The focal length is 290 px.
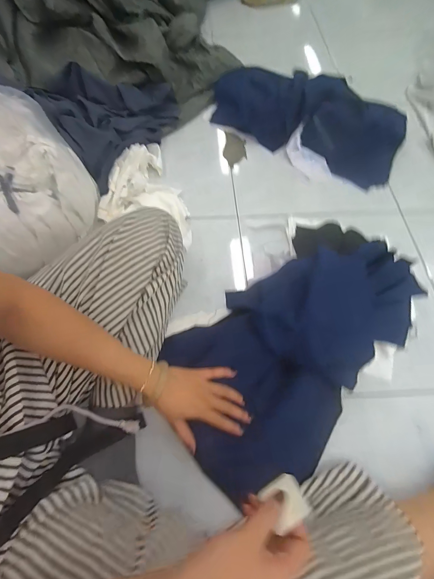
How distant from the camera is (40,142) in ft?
1.556

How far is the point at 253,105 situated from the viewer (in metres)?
0.800

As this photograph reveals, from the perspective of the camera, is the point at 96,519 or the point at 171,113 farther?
the point at 171,113

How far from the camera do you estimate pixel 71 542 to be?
0.356m

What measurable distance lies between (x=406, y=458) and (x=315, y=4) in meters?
1.417

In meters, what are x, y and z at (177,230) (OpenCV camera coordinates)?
(-0.078, -0.114, 0.537)

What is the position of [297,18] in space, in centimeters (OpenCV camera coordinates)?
(29.3, -101.3, 103.5)

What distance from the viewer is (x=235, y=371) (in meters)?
0.512

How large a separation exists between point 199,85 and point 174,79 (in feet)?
0.252

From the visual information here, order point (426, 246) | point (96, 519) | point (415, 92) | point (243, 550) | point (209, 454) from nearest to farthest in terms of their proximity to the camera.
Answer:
point (243, 550)
point (96, 519)
point (209, 454)
point (426, 246)
point (415, 92)

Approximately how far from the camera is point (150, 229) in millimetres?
493

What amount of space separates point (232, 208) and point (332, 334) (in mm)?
358

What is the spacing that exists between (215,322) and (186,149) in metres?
0.484

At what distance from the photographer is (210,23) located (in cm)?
100.5

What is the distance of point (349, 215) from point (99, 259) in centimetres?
58.7

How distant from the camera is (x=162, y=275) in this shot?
486 mm

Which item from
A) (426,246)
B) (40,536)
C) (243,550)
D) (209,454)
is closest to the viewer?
(243,550)

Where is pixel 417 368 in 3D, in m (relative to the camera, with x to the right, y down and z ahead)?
(0.370, 0.143, 0.607)

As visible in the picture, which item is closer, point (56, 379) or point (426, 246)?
point (56, 379)

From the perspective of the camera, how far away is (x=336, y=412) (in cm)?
51.7

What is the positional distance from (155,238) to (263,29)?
1095mm

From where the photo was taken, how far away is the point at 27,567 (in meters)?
0.330

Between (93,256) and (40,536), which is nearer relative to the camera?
(40,536)
